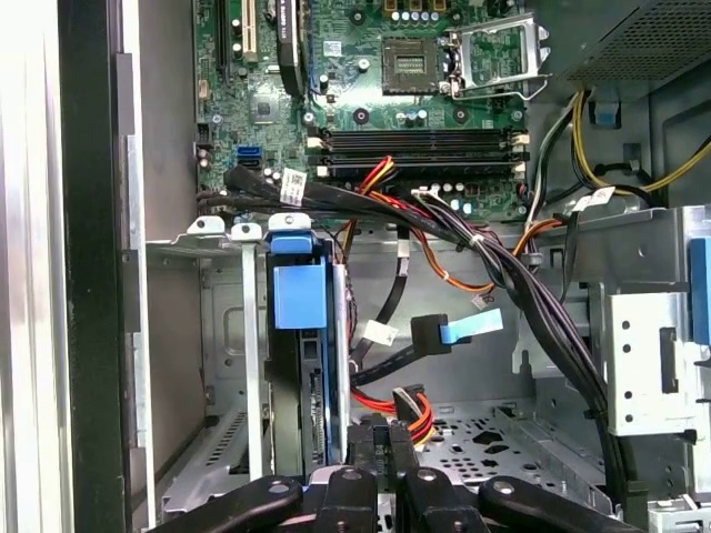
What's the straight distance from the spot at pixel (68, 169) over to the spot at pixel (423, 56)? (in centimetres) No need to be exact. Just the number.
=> 26
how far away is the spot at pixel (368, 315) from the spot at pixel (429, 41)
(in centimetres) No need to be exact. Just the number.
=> 21
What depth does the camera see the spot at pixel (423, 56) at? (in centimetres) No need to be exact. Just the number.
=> 33
